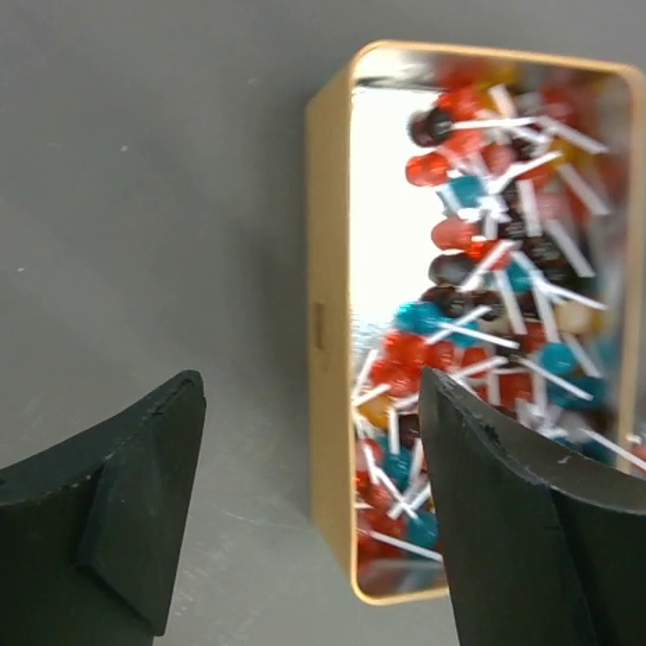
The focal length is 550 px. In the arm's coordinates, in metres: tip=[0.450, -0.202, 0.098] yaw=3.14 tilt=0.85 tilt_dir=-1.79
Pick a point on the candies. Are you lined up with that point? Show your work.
Candies: pixel (496, 283)
Spot straight below the gripper: (267, 352)
Offset right in the image ≈ 0.096 m
Offset up in the image ≈ 0.028 m
Image right, in the arm's axes = (cos(yaw), sin(yaw)) = (cos(3.14), sin(3.14)) = (-1.000, 0.002)
Image up, in the arm's axes = (-sin(yaw), cos(yaw)) = (-0.002, -1.000)
Move = offset right * image right + offset up * image up = 0.096 * (-1.000, 0.002) + 0.028 * (-0.002, -1.000) = (-0.096, -0.028) m
New position = tip + move = (0.450, -0.202) + (-0.096, -0.028) = (0.354, -0.230) m
Length of the move = sqrt((-0.096)^2 + (-0.028)^2) = 0.100 m
Lined up (within 0.02 m)? 0.100 >= 0.02, so no
